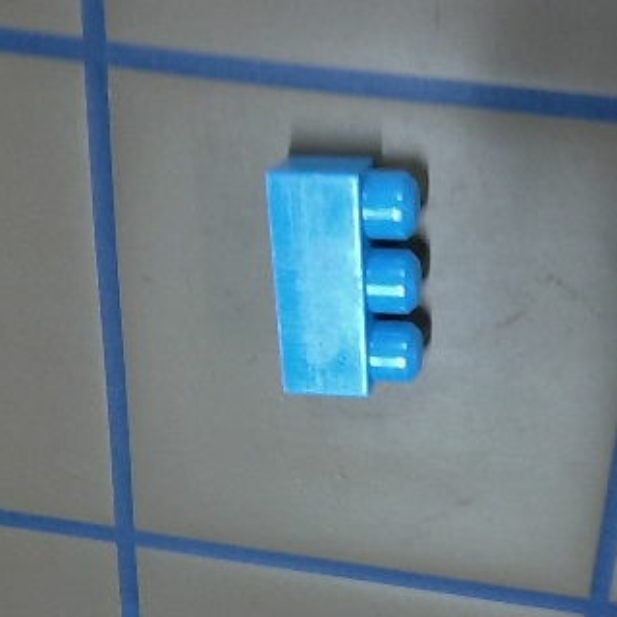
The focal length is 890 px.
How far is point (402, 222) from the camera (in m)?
0.349
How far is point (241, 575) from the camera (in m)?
0.460
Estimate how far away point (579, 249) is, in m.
0.371
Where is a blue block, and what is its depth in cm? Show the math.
Position in the image: (334, 207)
Opposite edges: (342, 159), (348, 396)
Span in pixels = √((348 − 342)² + (396 − 159)²) = 237 px
Physical span ≈ 9.8 cm
Depth = focal length × physical span ÷ span in pixels = 890 × 9.8 ÷ 237 = 36.8 cm
